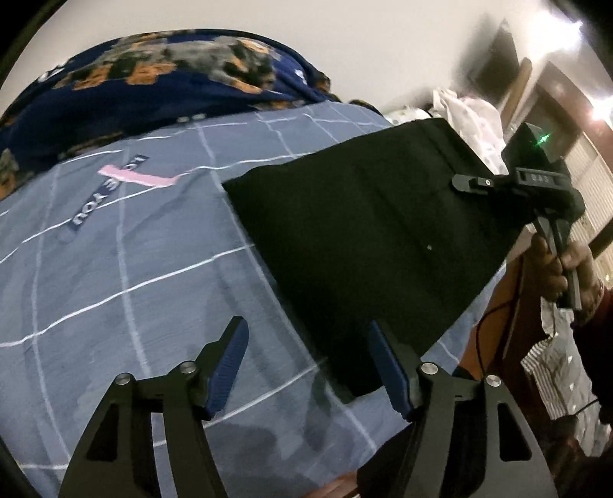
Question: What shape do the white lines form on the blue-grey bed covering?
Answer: The white lines cross to form a grid of rough squares or rectangles.

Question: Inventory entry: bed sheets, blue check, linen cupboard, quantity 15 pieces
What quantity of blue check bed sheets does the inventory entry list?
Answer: The entry lists 15 pieces.

Question: Estimate how far from the lens the bed sheet near column 133, row 268 is. Report lengths in inches.
Answer: 6.7 inches

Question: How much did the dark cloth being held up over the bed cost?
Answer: I can't tell its price from the photo.

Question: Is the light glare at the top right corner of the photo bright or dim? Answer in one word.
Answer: Bright

